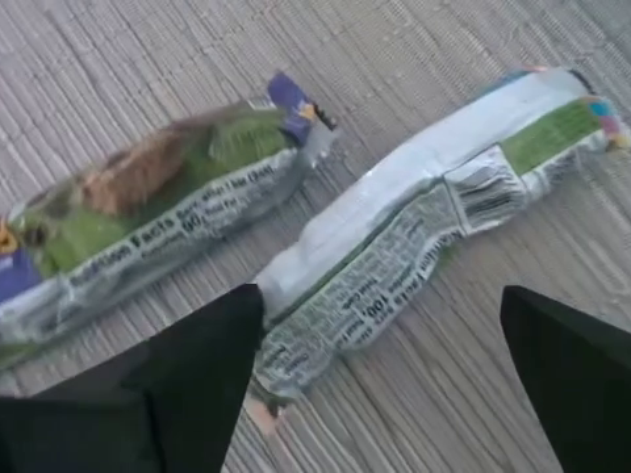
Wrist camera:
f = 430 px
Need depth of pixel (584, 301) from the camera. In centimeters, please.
About 11.3cm
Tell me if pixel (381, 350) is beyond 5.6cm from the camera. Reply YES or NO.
YES
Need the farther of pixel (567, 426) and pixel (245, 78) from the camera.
Pixel (245, 78)
